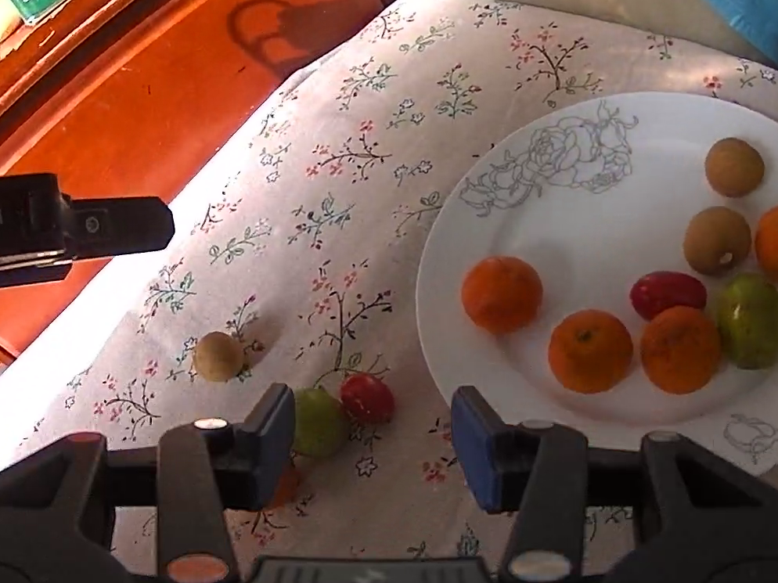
> Would the white plate @ (533, 206) be cut away before the middle if you cropped the photo bit by bit from its right side?
(A) no
(B) yes
B
> Starting at the red fruit @ (369, 397) and applying the offset to the brown longan twice, on which side of the brown longan do you land, right or left?
(A) left
(B) right
A
> Seen from the camera, does reaching the brown longan from its right put the hand between the red fruit @ (369, 397) and the brown longan?
(A) no
(B) yes
B
